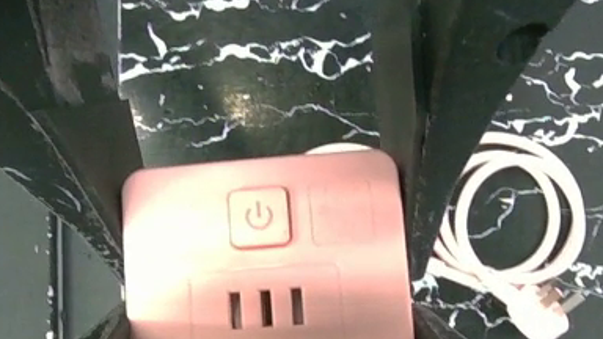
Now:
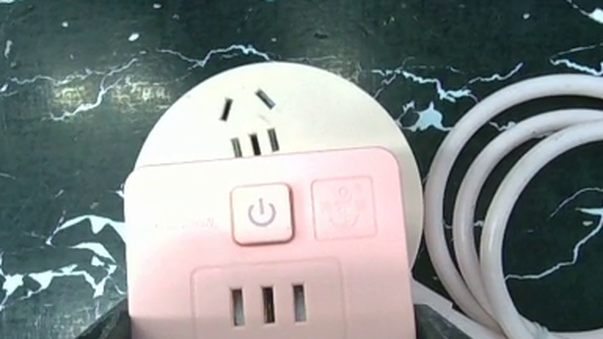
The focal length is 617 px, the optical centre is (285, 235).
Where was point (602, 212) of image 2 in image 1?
[511, 201]
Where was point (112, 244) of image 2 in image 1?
hidden
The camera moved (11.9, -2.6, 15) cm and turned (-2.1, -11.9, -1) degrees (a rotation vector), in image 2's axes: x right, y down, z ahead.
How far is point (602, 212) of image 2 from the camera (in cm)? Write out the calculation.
Same point in image 1: (511, 201)
Lens distortion: small
Corrected for the turn = (511, 201) rotated by (2.1, 11.9, 1) degrees = (673, 179)
Shift in x = 673 - 602 = 71 px
Pixels from centre = 673 - 285 = 388 px
Depth = (focal length · move right - pixels from centre · move ahead) / shift = (617 · 11.9 - 388 · 15) / 71 = (7342.3 - 5820) / 71 = 1522.3 / 71 = 21.4 cm
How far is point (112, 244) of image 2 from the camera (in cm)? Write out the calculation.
Same point in image 1: hidden, so can't triangulate
Depth by eye ≈ 24.3 cm
